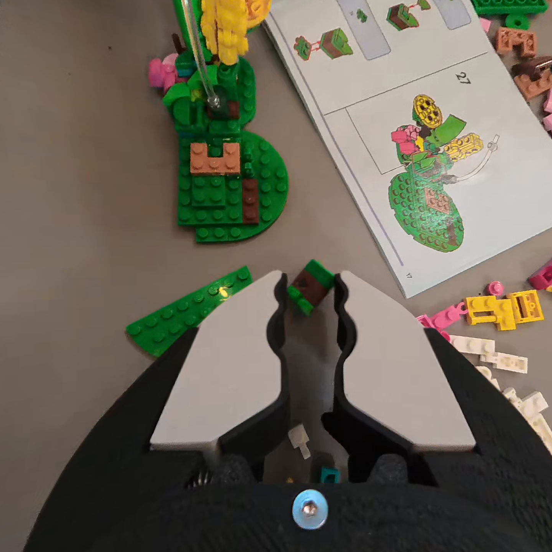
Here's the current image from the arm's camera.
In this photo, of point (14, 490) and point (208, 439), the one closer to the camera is point (208, 439).
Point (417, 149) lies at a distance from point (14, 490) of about 25.7 centimeters.
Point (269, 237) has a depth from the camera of 16.6 centimeters.
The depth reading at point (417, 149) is 17.3 centimeters.
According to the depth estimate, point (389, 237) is 16.2 centimeters from the camera.
